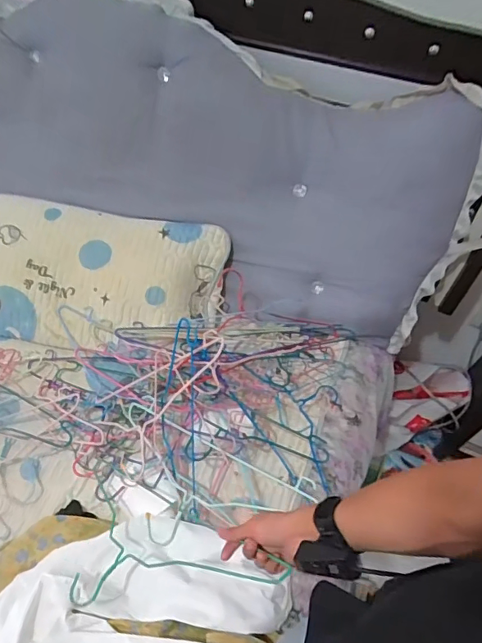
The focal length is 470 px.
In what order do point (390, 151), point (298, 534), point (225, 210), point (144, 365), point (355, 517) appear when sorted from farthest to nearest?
1. point (225, 210)
2. point (390, 151)
3. point (144, 365)
4. point (298, 534)
5. point (355, 517)

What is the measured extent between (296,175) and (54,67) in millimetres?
677

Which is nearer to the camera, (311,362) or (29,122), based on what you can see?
(311,362)

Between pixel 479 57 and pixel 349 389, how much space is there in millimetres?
693

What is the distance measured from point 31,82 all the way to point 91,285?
0.59m

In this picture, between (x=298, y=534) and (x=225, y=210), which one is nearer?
(x=298, y=534)

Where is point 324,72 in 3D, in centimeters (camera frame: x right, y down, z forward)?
(16.9, -52.8, 112.3)

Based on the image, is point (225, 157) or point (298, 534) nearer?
point (298, 534)

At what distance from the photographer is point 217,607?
0.70m

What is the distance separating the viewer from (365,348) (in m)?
1.17

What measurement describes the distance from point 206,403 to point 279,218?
0.50 meters

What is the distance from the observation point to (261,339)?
1.11m

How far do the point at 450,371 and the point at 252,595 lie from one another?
105.9cm

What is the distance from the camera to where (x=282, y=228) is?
1.20 metres

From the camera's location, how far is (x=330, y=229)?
3.879ft

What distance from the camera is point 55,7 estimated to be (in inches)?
47.87

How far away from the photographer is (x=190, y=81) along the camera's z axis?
1.11m

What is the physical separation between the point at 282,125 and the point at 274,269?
30.2 cm

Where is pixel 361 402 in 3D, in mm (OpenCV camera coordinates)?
(263, 186, 1085)

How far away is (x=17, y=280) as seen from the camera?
1.06m

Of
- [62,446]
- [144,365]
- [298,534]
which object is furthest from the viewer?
[144,365]

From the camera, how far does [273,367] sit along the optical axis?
3.551 ft

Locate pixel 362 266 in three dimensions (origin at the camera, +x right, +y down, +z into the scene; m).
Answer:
(0.272, -0.117, 1.162)
